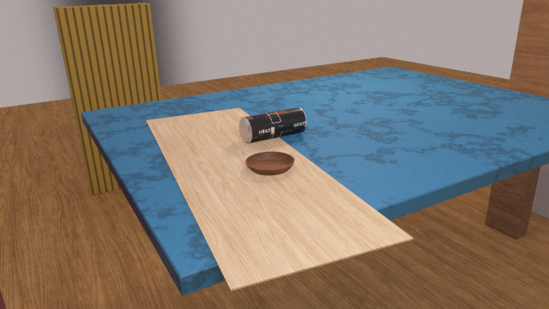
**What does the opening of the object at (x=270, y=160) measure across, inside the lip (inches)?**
3.1 inches

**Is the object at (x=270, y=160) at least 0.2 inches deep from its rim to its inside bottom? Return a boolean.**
true

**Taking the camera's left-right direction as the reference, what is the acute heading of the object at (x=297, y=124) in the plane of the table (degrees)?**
29°

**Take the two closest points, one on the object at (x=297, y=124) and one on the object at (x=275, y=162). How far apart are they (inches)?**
2.7 inches

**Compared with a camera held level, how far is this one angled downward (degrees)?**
21°

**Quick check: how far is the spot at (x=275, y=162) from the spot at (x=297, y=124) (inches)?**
5.8 inches

